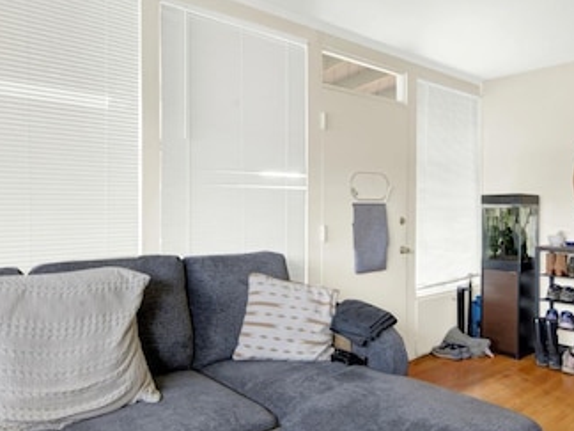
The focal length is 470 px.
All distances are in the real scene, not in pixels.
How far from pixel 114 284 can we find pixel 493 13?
269 centimetres

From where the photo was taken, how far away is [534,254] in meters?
3.93

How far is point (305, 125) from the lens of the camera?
3.06m

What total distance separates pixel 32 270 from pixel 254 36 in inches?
69.6

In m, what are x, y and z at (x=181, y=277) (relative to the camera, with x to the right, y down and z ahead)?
(-0.49, 0.29, 2.26)

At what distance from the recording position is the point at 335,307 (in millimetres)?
2430

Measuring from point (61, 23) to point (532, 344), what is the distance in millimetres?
4003

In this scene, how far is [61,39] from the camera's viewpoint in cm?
220

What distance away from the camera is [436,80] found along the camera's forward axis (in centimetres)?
397

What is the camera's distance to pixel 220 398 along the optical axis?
1.80 meters

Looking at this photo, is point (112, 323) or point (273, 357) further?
point (273, 357)

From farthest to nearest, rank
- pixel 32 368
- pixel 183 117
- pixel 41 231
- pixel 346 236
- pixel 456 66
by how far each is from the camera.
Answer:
pixel 456 66 > pixel 346 236 > pixel 183 117 > pixel 41 231 > pixel 32 368

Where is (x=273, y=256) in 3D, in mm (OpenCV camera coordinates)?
(-69, 230, 2664)

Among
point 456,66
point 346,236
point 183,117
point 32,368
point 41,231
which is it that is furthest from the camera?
point 456,66

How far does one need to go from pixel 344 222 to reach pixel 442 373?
4.46ft

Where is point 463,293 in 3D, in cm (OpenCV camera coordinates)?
(159, 70, 419)

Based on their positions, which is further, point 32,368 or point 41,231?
point 41,231

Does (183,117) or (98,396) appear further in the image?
(183,117)

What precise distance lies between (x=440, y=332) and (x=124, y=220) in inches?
113

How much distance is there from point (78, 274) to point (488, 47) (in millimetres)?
3197

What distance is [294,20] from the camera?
2988 mm

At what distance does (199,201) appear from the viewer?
8.52 ft

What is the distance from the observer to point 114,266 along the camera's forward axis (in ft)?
6.74
